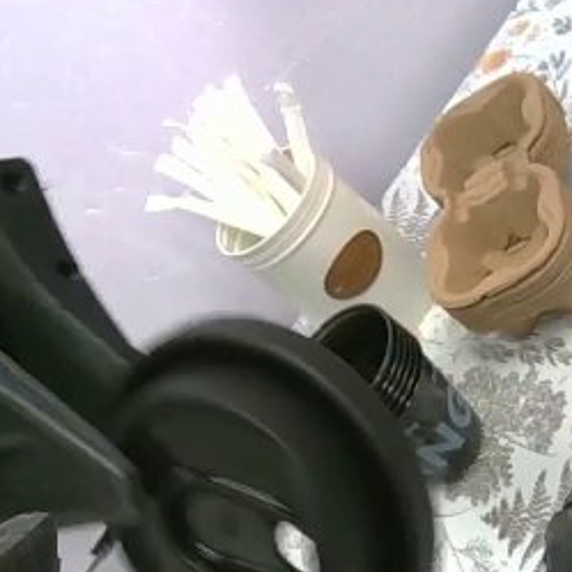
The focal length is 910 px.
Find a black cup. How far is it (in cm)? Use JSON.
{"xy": [364, 336], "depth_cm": 60.3}
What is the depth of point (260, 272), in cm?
69.4
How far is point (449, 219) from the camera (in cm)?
65.9
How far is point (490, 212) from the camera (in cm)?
64.3
